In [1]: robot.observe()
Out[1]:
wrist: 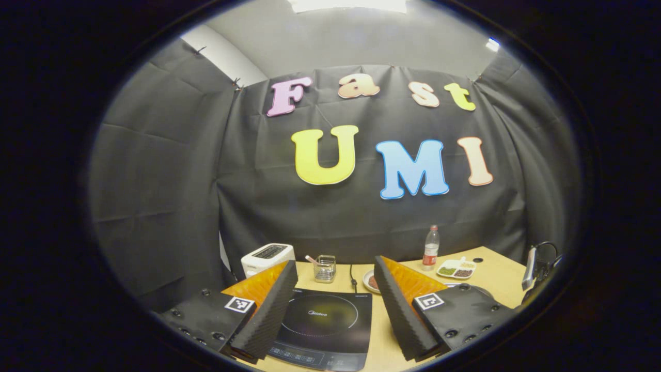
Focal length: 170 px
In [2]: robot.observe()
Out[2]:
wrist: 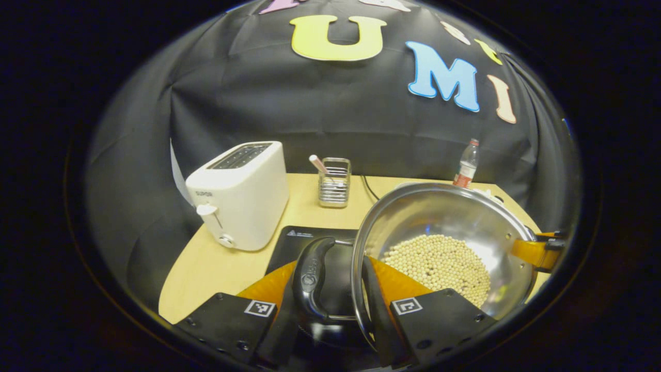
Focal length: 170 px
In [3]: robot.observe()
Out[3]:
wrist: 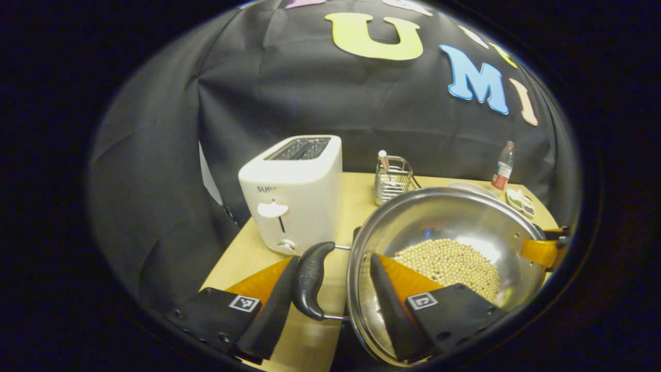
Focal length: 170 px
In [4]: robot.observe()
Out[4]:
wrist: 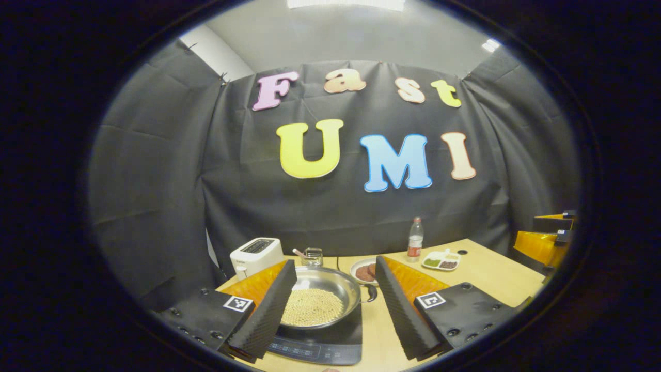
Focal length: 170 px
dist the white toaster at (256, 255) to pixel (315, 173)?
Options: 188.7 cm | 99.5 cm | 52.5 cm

52.5 cm

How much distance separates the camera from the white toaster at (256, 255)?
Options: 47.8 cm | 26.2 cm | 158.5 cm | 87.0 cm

47.8 cm

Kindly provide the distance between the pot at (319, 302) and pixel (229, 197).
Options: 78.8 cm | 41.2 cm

78.8 cm

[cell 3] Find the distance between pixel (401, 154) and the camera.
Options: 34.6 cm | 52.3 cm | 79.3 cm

52.3 cm

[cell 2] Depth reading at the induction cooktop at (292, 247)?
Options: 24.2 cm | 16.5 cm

24.2 cm

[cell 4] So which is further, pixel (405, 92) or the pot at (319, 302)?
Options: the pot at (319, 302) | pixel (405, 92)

pixel (405, 92)

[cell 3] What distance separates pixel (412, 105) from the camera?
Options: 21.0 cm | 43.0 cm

43.0 cm

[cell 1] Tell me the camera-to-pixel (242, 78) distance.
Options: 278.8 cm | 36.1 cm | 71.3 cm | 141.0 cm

141.0 cm

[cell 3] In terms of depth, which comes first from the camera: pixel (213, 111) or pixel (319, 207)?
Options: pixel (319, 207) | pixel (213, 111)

pixel (319, 207)

